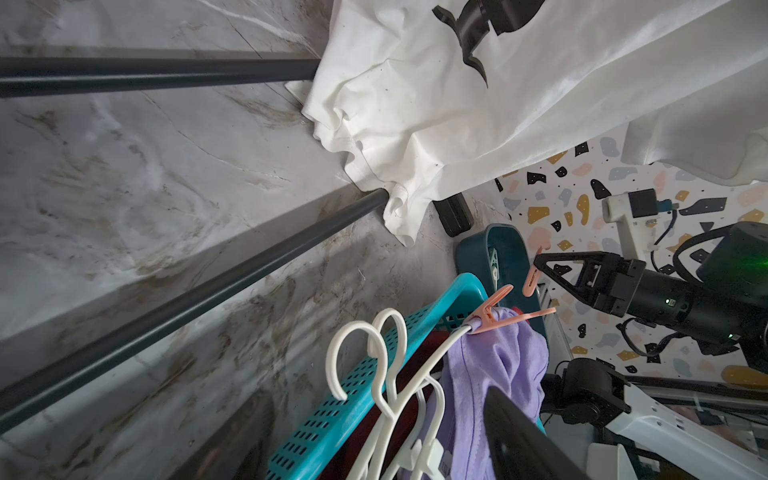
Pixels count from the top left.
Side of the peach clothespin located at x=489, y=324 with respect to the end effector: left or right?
right
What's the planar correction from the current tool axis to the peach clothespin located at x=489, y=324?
0.098 metres to the right; 0.075 metres down
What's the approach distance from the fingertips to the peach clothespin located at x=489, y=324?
0.123 metres
